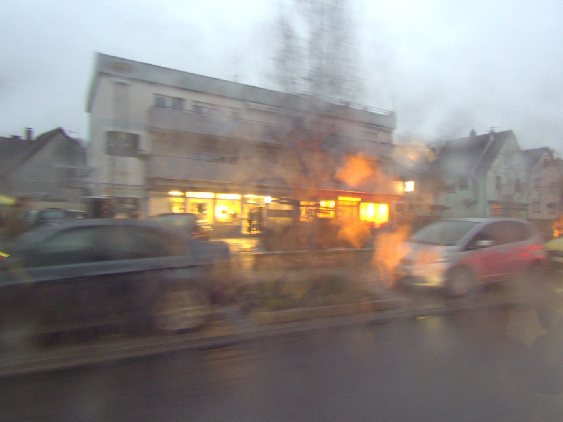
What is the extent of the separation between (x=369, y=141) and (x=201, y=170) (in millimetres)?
14187

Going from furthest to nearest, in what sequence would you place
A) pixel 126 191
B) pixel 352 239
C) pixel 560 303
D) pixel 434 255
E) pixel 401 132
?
1. pixel 126 191
2. pixel 401 132
3. pixel 352 239
4. pixel 560 303
5. pixel 434 255

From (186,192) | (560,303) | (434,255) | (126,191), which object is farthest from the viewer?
(186,192)

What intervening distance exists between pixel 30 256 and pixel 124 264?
102cm

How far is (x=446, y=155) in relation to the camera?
1340 cm

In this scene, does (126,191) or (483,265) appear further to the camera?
(126,191)

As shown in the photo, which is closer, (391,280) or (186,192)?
(391,280)

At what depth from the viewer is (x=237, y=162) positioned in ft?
84.1

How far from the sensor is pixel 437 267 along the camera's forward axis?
7.26m

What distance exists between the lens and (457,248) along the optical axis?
752 centimetres

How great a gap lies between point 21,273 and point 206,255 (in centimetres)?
208

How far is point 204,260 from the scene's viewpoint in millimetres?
5219

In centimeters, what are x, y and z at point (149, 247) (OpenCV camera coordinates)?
(-169, 45, 503)

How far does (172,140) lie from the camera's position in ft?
82.1

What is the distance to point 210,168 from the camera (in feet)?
81.0

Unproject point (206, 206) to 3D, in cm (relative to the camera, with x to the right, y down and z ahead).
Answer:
(-608, -40, 3190)

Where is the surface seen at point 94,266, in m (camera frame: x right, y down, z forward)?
(-2.20, 0.62, 4.65)

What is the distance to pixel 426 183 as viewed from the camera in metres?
13.9

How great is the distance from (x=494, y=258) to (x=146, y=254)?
682 cm

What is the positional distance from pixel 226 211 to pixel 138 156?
924 centimetres

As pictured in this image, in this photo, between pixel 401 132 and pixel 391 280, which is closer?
pixel 391 280

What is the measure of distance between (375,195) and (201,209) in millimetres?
13964

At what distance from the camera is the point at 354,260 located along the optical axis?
11.3 meters
